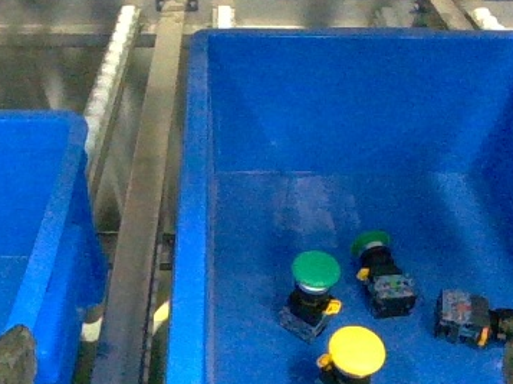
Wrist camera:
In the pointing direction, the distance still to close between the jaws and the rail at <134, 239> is 36.4 centimetres.
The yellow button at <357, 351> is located 32.3 centimetres from the end effector's fingertips.
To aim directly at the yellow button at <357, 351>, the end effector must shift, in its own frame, down.
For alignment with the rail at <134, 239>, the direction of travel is left.
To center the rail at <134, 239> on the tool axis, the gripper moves 7.8 centimetres to the left and 20.6 centimetres down.
